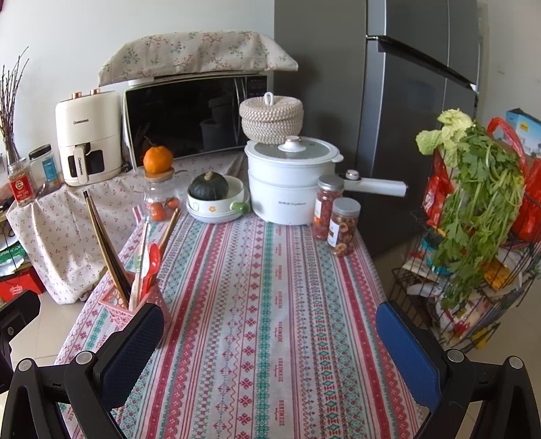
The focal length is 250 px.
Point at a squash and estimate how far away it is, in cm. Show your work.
Location: (209, 186)
Edges: (189, 186), (228, 186)
Span in pixels = 228 − 189 = 39 px
True span ≈ 10.2 cm
Distance from the camera = focal length × true span ÷ span in pixels = 250 × 10.2 ÷ 39 = 65.4 cm
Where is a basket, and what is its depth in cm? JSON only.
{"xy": [271, 118], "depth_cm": 56.5}
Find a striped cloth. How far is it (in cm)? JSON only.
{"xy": [271, 348], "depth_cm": 36.0}
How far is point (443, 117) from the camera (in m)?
0.343
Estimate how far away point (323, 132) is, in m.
0.832
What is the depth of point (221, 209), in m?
0.607
